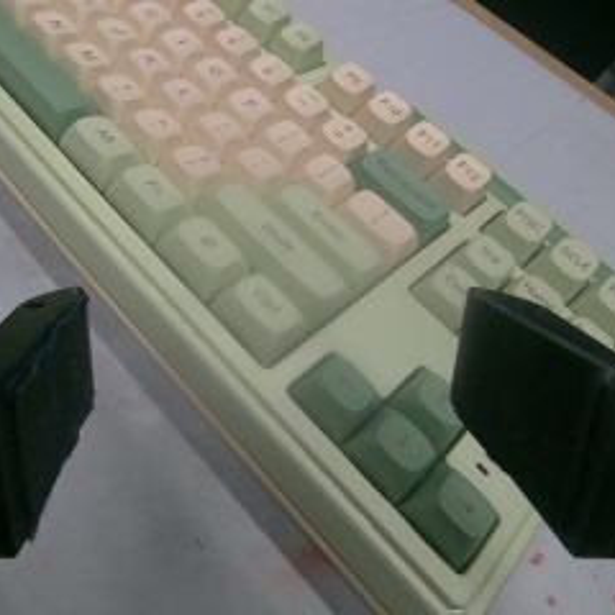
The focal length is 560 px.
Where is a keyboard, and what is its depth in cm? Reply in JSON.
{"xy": [280, 221], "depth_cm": 16.5}
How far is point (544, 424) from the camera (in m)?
0.08
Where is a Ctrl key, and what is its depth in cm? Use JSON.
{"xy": [254, 311], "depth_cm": 14.4}
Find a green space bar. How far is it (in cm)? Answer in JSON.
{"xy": [39, 85], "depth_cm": 17.2}
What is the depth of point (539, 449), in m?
0.08
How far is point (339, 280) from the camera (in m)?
0.16
